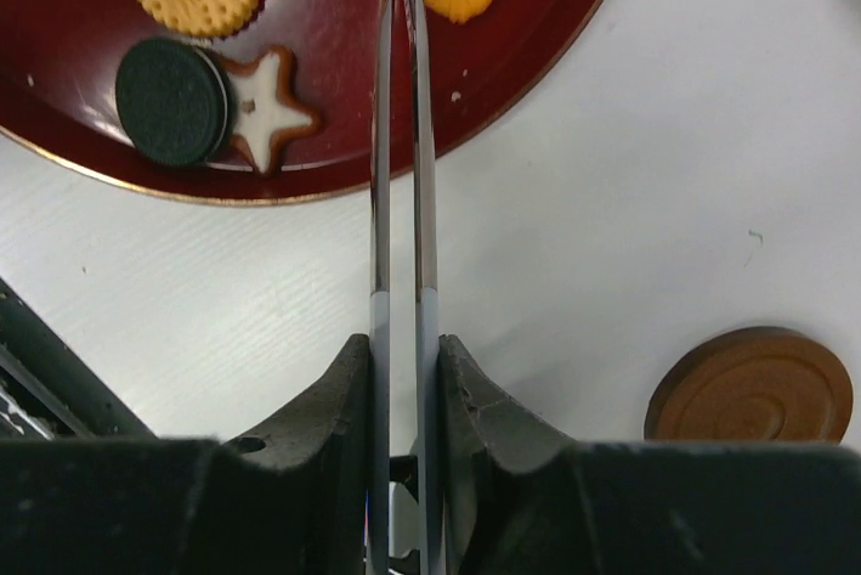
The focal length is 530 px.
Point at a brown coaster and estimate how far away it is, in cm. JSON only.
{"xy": [759, 385], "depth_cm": 27.2}
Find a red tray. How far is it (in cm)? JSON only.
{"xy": [18, 51], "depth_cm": 19.8}
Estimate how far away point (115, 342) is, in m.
0.246
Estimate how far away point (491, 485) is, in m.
0.061
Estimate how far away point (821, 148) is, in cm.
23.9
